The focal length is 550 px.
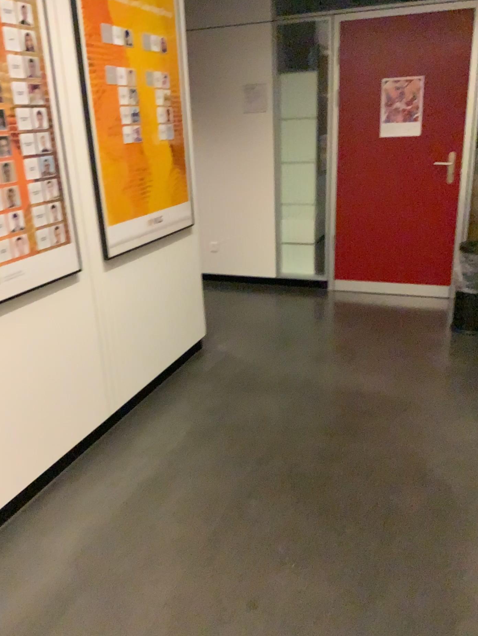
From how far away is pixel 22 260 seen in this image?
2045mm

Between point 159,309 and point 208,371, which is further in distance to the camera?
point 208,371

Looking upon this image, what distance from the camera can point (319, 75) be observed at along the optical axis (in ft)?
14.3

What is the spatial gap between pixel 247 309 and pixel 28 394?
2437 mm

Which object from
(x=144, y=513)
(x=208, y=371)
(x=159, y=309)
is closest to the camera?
(x=144, y=513)

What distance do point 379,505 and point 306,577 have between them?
0.47 meters

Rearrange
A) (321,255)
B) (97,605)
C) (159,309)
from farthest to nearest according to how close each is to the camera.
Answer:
(321,255) → (159,309) → (97,605)

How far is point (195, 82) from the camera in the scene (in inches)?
185

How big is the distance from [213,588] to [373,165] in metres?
3.51

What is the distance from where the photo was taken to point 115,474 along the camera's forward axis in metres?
2.39

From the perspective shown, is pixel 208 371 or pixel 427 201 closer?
pixel 208 371

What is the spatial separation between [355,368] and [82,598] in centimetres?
204

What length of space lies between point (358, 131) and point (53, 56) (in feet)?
9.16

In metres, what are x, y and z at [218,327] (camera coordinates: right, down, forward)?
(-0.15, 0.07, 4.05)

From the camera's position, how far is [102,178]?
8.19ft

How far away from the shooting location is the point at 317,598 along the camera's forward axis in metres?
1.74

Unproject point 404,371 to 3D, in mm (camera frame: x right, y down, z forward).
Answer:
(974, 315, 3247)

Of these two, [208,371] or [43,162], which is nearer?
[43,162]

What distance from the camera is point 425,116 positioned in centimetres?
411

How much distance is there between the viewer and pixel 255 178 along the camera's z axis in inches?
188

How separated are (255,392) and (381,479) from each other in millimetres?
973

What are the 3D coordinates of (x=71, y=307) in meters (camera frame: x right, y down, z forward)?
(-0.72, -0.05, 2.39)

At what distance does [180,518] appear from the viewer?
212 centimetres
